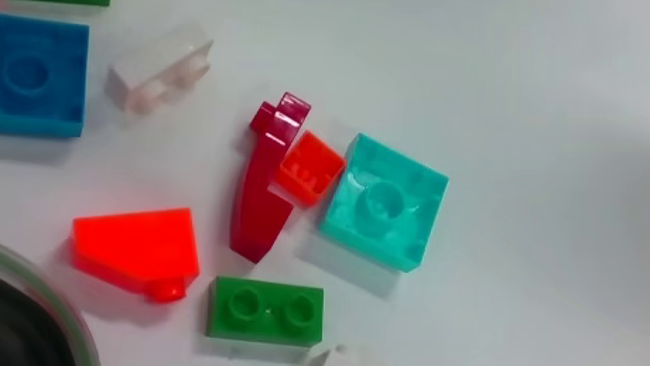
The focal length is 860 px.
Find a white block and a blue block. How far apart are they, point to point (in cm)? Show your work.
White block: pixel (171, 62), depth ≈ 25.1 cm
Blue block: pixel (27, 62), depth ≈ 24.3 cm
Gap in the image plane ≈ 4.0 cm
Depth gap = 25.1 - 24.3 = 0.8 cm
Total distance = √(gap in the image plane² + depth gap²) = √(4.0² + 0.8²) = 4.1 cm
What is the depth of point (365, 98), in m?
0.282
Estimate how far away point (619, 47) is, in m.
0.318
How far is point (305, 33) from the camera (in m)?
0.284
